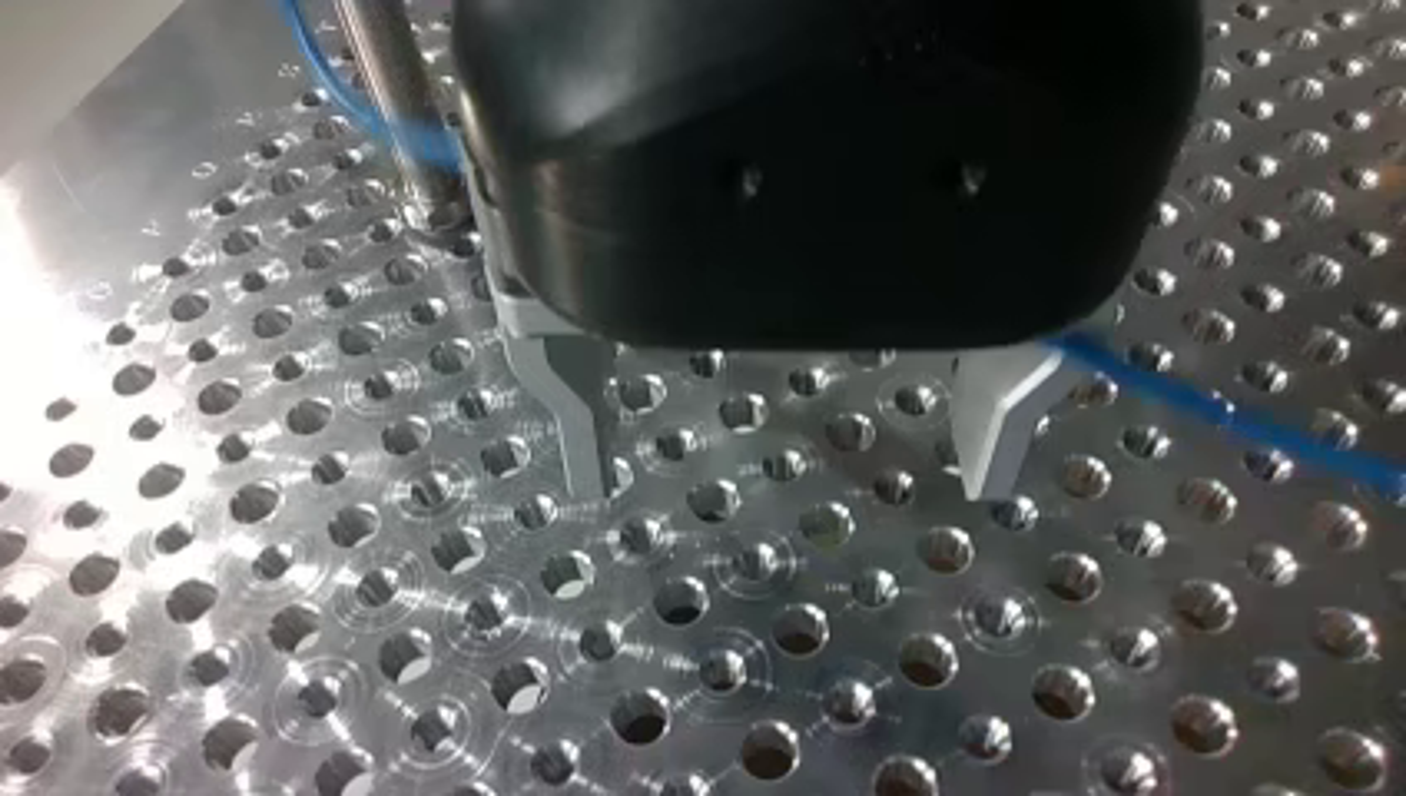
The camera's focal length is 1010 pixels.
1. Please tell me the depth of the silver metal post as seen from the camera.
~189mm.
